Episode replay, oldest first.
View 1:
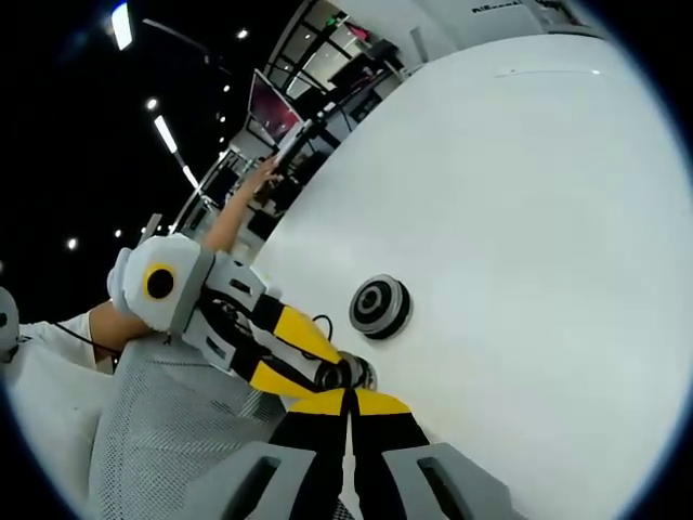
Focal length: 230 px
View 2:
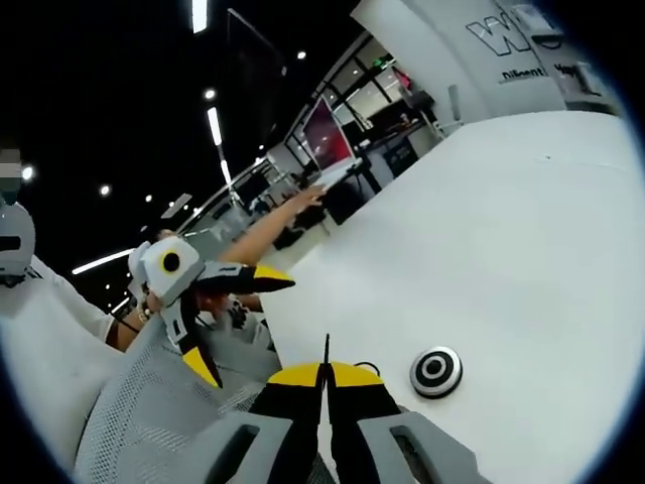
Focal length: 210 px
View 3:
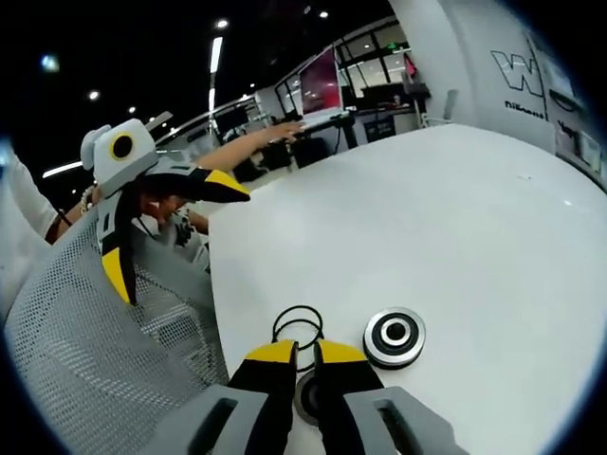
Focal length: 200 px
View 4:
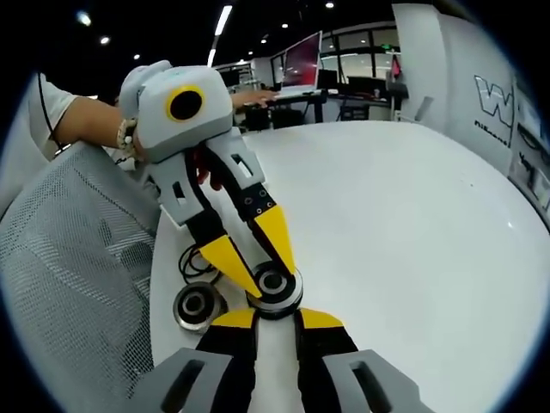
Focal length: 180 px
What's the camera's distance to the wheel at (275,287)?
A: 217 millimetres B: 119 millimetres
B: 119 millimetres
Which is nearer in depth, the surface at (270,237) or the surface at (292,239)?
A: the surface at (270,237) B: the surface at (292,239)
A: the surface at (270,237)
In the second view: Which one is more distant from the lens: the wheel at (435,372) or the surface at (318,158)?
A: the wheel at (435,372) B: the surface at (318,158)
B: the surface at (318,158)
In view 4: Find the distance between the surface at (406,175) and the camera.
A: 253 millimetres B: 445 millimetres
A: 253 millimetres
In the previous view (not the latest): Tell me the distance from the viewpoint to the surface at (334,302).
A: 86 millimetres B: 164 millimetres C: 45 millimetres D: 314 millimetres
B: 164 millimetres
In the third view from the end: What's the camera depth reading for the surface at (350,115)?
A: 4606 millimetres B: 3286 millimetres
B: 3286 millimetres
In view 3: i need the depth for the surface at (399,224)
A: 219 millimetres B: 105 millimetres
A: 219 millimetres
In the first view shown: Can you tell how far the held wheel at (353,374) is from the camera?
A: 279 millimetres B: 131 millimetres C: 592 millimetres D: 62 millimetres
B: 131 millimetres
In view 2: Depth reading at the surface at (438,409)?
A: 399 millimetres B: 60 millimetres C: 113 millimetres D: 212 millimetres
C: 113 millimetres
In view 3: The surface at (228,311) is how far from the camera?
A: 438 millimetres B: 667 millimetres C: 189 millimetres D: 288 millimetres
C: 189 millimetres
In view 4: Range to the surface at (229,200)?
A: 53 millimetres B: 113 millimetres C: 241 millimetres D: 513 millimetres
C: 241 millimetres
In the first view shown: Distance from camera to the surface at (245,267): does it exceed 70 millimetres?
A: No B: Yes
B: Yes
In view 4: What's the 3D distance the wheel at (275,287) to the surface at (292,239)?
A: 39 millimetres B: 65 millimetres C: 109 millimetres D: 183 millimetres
B: 65 millimetres
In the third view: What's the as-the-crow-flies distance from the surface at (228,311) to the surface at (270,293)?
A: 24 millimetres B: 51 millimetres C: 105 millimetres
B: 51 millimetres
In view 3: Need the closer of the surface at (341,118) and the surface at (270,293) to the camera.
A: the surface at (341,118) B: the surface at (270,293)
B: the surface at (270,293)
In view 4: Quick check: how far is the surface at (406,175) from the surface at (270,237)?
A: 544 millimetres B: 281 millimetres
B: 281 millimetres
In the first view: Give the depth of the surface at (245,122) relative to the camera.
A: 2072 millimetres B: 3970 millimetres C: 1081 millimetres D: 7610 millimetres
B: 3970 millimetres
